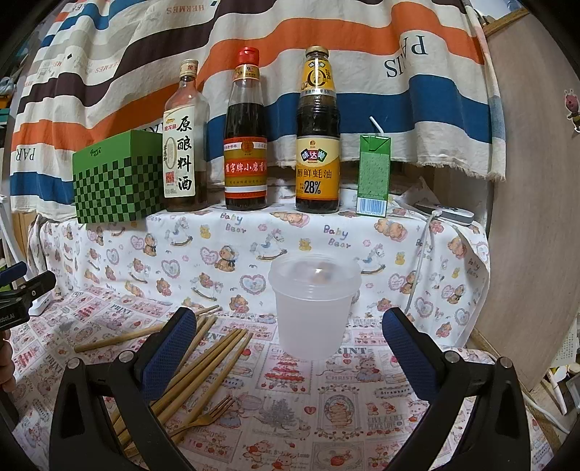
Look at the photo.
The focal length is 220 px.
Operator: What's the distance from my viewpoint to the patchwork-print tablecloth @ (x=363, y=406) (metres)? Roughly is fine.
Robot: 0.16 metres
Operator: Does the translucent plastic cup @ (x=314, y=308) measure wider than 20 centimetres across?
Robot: nope
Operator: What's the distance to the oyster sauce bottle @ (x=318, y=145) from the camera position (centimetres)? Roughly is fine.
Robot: 26 centimetres
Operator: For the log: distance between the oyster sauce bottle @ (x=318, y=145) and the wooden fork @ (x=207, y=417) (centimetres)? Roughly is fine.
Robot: 32 centimetres
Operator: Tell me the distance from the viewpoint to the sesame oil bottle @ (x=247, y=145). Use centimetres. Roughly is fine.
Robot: 27 centimetres
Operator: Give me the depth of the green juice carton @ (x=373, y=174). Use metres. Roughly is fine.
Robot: 0.26 metres
